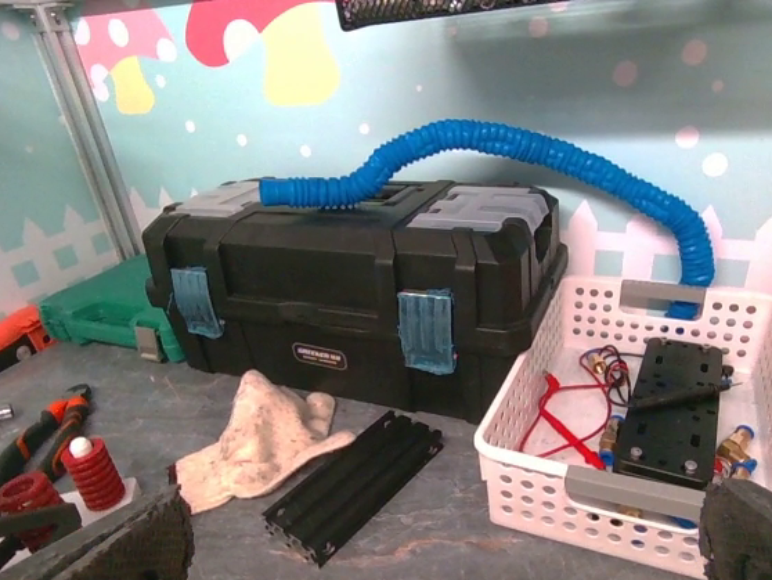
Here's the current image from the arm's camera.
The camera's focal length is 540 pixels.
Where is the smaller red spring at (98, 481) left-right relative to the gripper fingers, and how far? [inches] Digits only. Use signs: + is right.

-10

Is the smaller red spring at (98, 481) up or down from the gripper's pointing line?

down

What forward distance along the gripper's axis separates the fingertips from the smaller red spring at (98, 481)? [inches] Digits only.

9

